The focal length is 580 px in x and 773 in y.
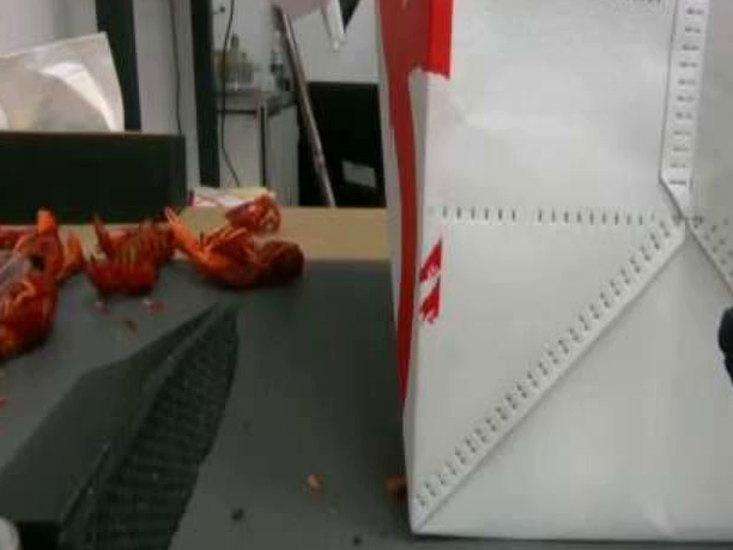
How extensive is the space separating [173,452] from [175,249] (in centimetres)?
46.0

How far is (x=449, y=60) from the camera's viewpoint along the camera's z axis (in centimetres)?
19.3

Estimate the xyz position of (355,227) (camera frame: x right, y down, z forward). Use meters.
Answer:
(-0.011, -0.046, 0.738)

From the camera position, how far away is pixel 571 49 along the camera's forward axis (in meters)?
0.191

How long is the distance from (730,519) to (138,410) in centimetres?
22.8

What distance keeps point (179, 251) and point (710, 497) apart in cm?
43.0

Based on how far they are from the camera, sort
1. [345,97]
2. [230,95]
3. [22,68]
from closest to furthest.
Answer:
[22,68], [230,95], [345,97]

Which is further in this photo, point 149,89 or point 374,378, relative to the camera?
point 149,89

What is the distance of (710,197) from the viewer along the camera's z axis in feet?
0.644

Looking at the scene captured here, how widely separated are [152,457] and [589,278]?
16.2 centimetres

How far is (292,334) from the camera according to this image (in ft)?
1.313

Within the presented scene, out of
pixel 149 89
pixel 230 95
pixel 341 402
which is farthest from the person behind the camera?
pixel 230 95

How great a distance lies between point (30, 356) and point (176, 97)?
872 mm

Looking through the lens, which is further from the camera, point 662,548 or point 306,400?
point 306,400

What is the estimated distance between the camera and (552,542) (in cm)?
22.4

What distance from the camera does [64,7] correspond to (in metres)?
0.940

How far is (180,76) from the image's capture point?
3.903 ft

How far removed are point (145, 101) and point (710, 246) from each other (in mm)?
1011

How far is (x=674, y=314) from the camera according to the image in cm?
20.4

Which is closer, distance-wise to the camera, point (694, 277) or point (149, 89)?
point (694, 277)

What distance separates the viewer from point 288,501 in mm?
252

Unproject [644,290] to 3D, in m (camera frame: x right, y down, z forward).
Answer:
(0.103, 0.004, 0.203)

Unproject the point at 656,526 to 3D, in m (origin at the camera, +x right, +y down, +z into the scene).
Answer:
(0.117, 0.076, 0.219)
